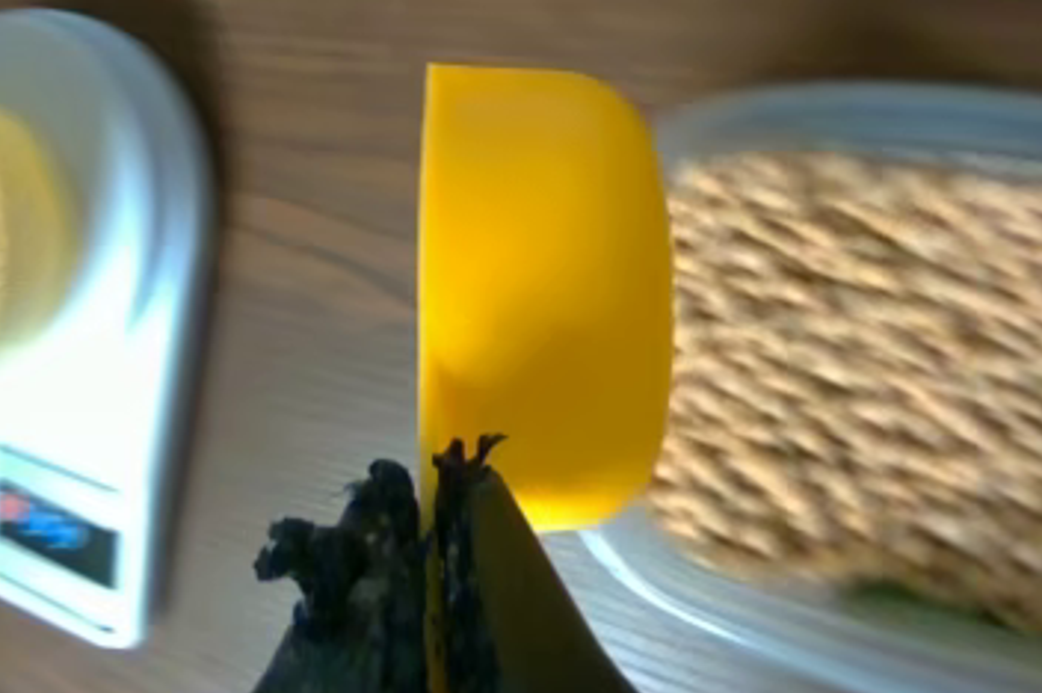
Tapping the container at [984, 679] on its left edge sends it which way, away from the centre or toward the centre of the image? Away from the centre.
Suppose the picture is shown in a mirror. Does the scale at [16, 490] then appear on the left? No.
